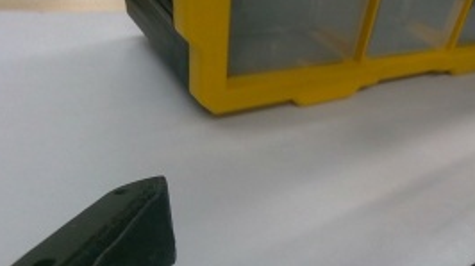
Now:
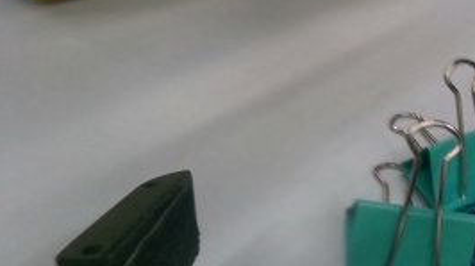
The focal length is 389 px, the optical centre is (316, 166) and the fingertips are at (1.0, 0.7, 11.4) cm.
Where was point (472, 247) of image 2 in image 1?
out of view
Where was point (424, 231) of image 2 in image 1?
out of view
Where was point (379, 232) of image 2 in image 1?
out of view
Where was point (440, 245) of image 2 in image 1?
out of view
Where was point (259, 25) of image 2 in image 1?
[366, 145]
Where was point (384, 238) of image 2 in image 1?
out of view
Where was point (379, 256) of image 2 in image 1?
out of view
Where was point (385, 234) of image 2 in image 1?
out of view
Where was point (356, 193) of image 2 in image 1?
out of view
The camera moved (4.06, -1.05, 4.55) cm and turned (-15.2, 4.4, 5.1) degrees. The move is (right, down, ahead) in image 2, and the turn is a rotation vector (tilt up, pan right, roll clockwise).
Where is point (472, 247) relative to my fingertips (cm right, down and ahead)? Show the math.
Match in image 1: out of view, so can't triangulate
Depth ≈ 13.3 cm
Right of the camera = (x - centre x) · depth / focal length = (472 - 316) · 13.3 / 389 = 5.3 cm
Down from the camera = (y - centre y) · depth / focal length = (247 - 166) · 13.3 / 389 = 2.8 cm
Offset = (right, down, depth) - fingertips = (5.3, 2.8, 13.3) - (1.0, 0.7, 11.4) = (4.3, 2.1, 1.9) cm
Would the fingertips close on that exact spot? no
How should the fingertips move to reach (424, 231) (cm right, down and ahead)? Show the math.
Match in image 1: out of view, so can't triangulate
Depth ≈ 13.1 cm
Right of the camera = (x - centre x) · depth / focal length = (424 - 316) · 13.1 / 389 = 3.6 cm
Down from the camera = (y - centre y) · depth / focal length = (231 - 166) · 13.1 / 389 = 2.2 cm
Offset = (right, down, depth) - fingertips = (3.6, 2.2, 13.1) - (1.0, 0.7, 11.4) = (2.6, 1.5, 1.7) cm
Would the fingertips close on that exact spot? no
